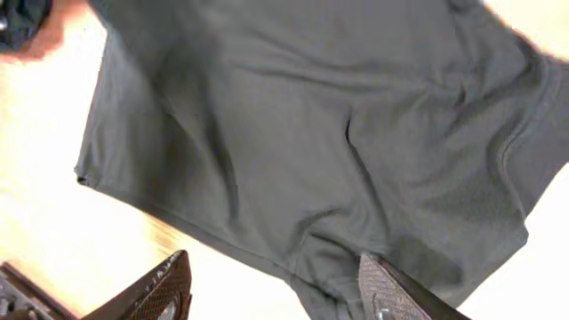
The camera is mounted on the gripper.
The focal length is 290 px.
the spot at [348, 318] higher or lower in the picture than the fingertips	lower
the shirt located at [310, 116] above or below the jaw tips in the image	above
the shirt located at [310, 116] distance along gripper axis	23.1 cm
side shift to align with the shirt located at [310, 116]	3.0 cm to the right
